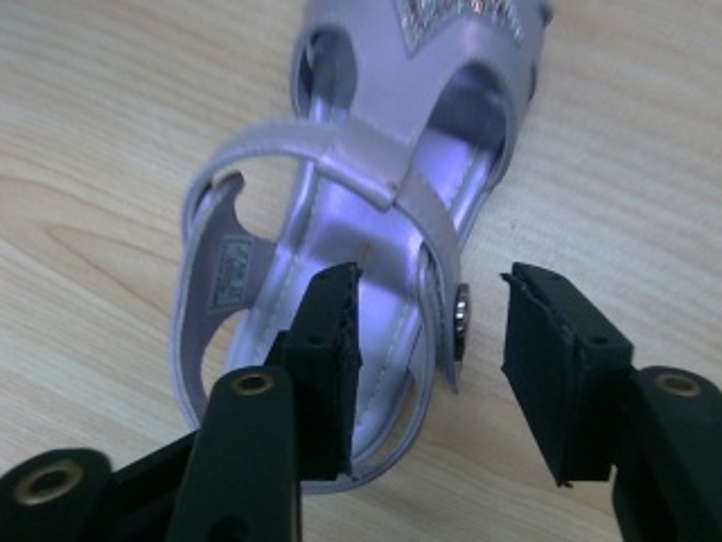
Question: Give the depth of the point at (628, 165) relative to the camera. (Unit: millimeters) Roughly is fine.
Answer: approx. 157 millimeters

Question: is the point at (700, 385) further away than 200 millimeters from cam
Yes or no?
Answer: no

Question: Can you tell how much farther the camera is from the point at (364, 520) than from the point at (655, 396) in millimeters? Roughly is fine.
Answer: approx. 91 millimeters

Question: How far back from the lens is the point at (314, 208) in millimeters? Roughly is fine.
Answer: approx. 152 millimeters

